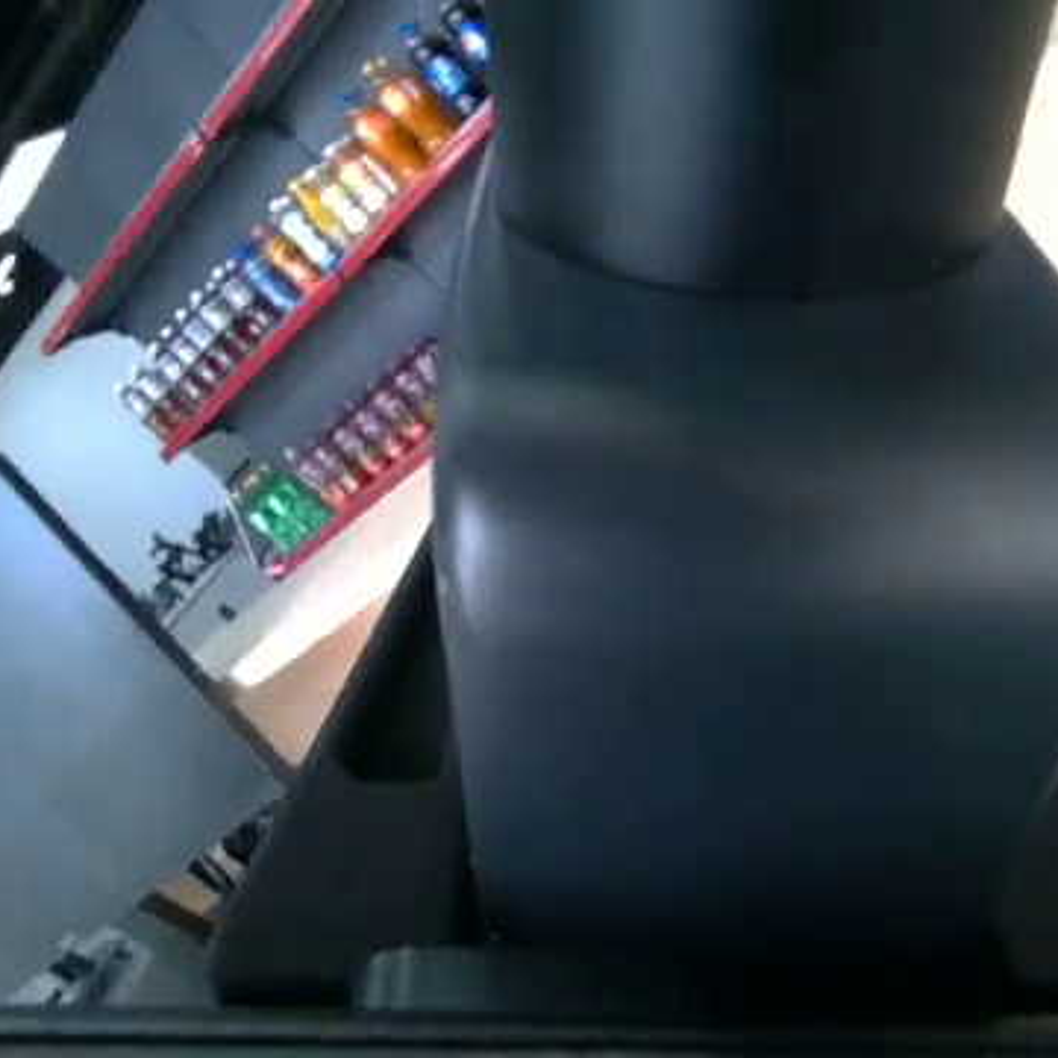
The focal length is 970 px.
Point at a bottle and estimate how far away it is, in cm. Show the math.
Location: (404, 92)
Endpoints: (369, 62), (446, 139)
Size in pixels = √((446 − 369)² + (139 − 62)²) = 109 px
True size ≈ 21.0 cm
Distance = focal length × true size / size in pixels = 970 × 21.0 / 109 = 186.9 cm
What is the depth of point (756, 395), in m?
0.050
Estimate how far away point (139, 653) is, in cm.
62.1
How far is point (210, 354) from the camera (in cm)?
215.4
